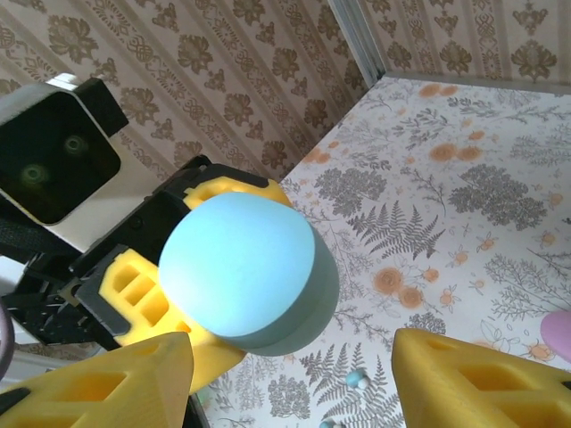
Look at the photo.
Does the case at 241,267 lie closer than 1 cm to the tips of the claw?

No

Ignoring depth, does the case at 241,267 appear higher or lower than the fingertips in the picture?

Higher

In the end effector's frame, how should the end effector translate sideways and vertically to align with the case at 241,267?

1.3 cm to the left / 2.0 cm up

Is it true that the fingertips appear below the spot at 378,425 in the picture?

No

